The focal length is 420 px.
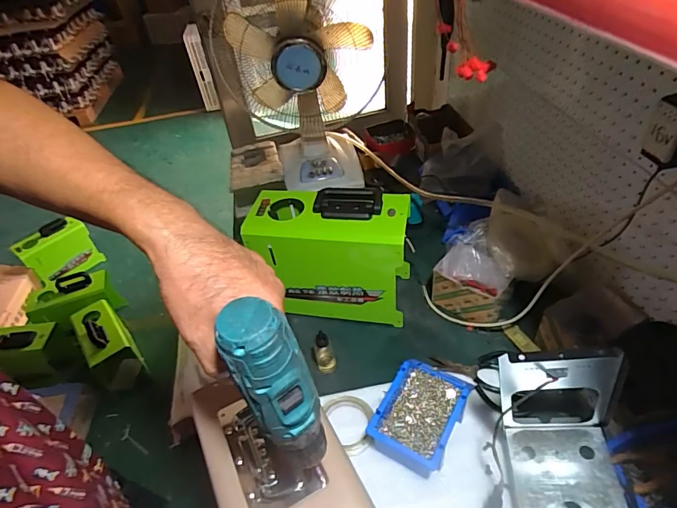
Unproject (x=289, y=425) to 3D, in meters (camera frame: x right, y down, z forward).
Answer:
(-0.036, 0.125, 0.307)

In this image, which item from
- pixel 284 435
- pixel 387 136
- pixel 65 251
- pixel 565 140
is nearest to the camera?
pixel 284 435

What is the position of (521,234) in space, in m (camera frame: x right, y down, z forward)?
(0.378, -0.041, 0.873)

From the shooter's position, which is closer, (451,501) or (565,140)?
(451,501)

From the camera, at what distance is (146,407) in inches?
62.24

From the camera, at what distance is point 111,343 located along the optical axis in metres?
1.486

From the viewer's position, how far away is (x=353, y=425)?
73.3 centimetres

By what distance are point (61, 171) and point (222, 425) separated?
12.42 inches

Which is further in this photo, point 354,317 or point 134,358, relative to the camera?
point 134,358

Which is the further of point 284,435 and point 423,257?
point 423,257

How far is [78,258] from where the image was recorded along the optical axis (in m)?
2.054

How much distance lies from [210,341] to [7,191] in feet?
0.649

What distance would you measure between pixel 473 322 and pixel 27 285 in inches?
76.42

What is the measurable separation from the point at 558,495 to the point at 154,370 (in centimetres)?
149.8

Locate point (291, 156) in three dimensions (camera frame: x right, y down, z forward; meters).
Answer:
(-0.147, -0.303, 1.316)

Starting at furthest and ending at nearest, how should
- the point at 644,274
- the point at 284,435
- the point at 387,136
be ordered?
the point at 387,136
the point at 644,274
the point at 284,435

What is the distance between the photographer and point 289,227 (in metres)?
0.775

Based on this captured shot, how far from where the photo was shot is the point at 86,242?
6.578 feet

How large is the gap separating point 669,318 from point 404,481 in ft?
1.639

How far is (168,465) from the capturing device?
1403 mm

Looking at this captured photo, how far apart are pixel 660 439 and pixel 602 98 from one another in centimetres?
56.9

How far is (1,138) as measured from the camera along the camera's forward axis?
299mm

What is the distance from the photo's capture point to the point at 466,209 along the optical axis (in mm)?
1022
